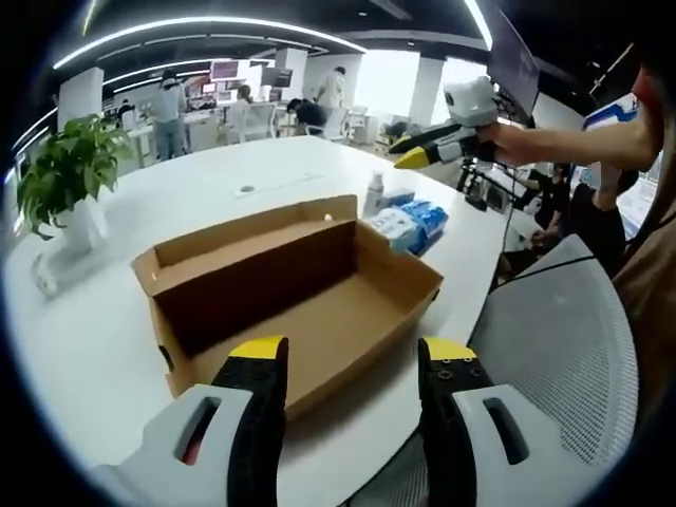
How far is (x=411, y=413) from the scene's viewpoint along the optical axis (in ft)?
0.621

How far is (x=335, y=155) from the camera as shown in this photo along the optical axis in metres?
0.922

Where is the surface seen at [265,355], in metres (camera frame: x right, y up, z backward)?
(-0.037, -0.051, -0.089)

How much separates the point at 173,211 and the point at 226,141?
2.658 meters

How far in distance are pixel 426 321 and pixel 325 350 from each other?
0.503ft

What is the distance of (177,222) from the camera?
0.390 meters

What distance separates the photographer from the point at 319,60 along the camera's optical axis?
4781 mm

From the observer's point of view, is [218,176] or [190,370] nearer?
[190,370]

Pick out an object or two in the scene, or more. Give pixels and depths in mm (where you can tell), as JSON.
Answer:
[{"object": "table", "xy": [99, 349]}, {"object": "box", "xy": [290, 302], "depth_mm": 290}]

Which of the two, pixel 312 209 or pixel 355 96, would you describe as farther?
pixel 355 96

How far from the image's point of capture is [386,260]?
30.4 centimetres

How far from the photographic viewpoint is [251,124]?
2.306 meters

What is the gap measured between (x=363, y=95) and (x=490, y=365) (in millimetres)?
5897

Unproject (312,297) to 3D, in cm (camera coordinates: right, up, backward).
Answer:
(-4.9, -7.3, -30.5)

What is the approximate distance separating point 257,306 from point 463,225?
0.564m

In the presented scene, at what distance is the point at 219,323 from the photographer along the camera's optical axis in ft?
0.744

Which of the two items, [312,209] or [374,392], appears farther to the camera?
[312,209]

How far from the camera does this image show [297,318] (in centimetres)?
27.2
